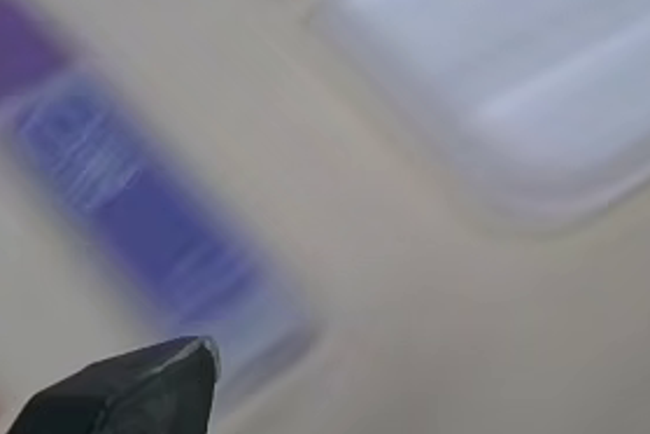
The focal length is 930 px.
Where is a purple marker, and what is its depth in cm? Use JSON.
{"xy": [17, 73], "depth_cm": 21.5}
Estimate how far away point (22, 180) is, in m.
0.205
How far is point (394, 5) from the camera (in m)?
0.239
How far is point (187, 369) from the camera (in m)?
0.093
